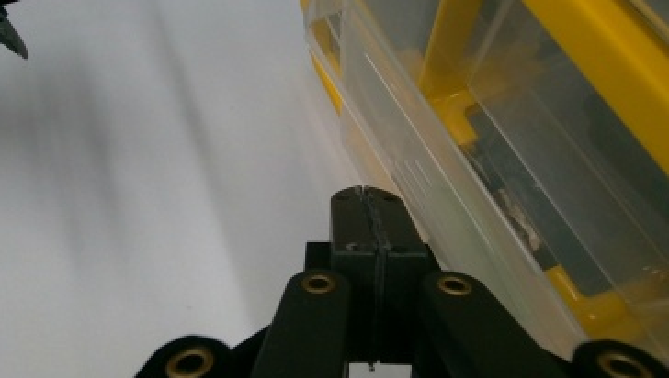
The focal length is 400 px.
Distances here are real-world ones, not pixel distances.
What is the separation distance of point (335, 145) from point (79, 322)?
222 mm

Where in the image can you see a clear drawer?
(447, 180)

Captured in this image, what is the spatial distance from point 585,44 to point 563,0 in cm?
1.1

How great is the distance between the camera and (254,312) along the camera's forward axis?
27.0 cm

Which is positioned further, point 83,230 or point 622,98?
point 83,230

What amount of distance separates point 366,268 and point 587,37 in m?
0.069

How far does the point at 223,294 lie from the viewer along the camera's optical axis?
274 millimetres

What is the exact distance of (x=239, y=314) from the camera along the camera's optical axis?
269mm

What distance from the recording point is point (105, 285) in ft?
0.907

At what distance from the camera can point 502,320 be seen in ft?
0.218

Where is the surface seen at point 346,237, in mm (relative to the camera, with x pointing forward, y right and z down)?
(90, 3, 11)

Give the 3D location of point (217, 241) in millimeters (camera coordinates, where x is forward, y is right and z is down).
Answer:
(289, -85, 38)

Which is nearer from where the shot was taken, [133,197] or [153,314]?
[153,314]

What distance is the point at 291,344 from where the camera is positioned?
0.061 metres

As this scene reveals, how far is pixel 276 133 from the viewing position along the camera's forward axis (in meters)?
0.324

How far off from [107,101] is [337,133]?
0.199 metres

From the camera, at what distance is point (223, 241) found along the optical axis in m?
0.289

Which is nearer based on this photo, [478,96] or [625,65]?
[625,65]
